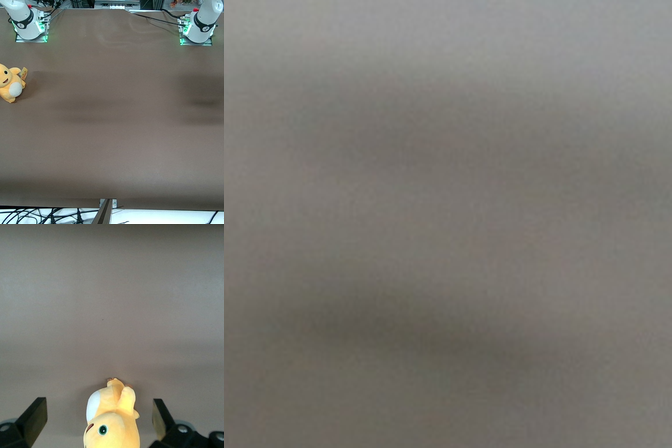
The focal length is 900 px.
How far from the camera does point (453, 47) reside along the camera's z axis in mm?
412

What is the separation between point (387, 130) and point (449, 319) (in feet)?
0.331

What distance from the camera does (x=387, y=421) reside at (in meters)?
0.478

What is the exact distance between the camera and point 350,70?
0.419 metres

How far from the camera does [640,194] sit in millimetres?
429

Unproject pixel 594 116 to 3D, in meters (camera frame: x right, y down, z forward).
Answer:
(0.064, -0.046, 0.419)

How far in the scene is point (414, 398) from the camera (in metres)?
0.473

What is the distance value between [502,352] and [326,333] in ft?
0.300

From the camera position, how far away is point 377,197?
0.437 meters

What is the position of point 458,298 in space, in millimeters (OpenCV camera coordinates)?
(5, 38, 452)

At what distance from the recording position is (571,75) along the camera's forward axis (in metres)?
0.413

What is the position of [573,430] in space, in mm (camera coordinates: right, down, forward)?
(66, 109, 472)

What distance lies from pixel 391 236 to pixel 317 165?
0.050 m

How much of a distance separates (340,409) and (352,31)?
19.8cm

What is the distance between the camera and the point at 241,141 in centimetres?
43.3

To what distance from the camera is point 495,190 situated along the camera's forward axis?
43.3 cm

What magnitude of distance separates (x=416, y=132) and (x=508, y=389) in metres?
0.142

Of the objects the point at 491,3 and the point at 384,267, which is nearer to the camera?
the point at 491,3

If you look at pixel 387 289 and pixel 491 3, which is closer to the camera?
pixel 491 3

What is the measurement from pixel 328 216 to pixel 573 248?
0.391ft
